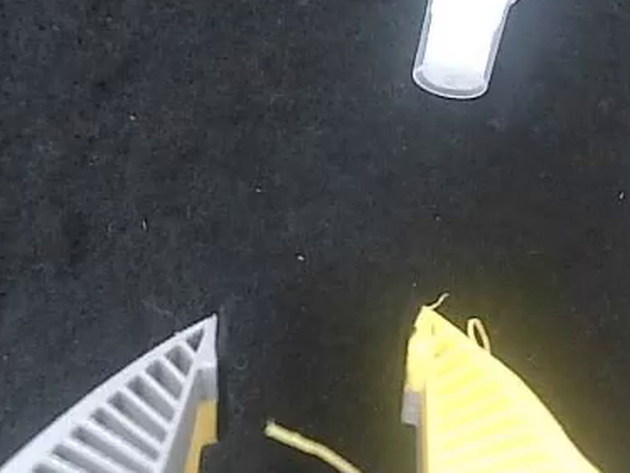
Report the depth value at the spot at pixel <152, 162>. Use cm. Estimated at 17.0 cm.
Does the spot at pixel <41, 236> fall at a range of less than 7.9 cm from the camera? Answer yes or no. no
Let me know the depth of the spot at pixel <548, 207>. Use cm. 18.3 cm or so.
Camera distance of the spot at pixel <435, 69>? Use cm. It's 18.2 cm away.
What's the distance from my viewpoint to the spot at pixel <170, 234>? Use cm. Approximately 16.8 cm.
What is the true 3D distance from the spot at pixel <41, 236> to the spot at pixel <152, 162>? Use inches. Estimated: 1.1 in.
